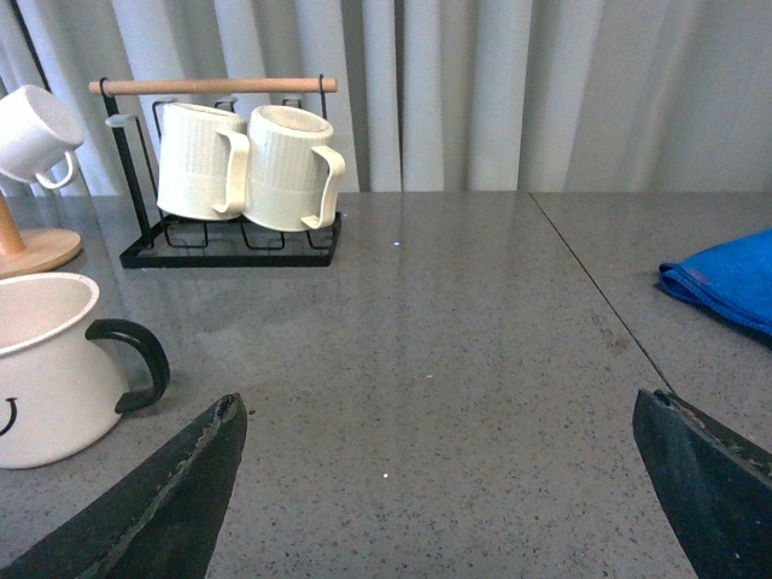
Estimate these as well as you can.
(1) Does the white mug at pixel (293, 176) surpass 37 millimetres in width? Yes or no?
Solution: Yes.
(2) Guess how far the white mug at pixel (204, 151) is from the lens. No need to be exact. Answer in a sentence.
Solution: Judging by eye, the white mug at pixel (204, 151) is 438 millimetres from the camera.
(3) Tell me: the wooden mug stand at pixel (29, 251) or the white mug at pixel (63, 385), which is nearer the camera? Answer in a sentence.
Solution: Comparing the wooden mug stand at pixel (29, 251) with the white mug at pixel (63, 385), the nearer to the camera is the white mug.
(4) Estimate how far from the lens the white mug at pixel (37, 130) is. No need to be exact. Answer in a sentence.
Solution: The estimated depth of the white mug at pixel (37, 130) from the camera is 454 millimetres.
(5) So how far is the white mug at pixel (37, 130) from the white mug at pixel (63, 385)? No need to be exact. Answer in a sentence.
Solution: The white mug at pixel (37, 130) and the white mug at pixel (63, 385) sit about 319 millimetres from each other.
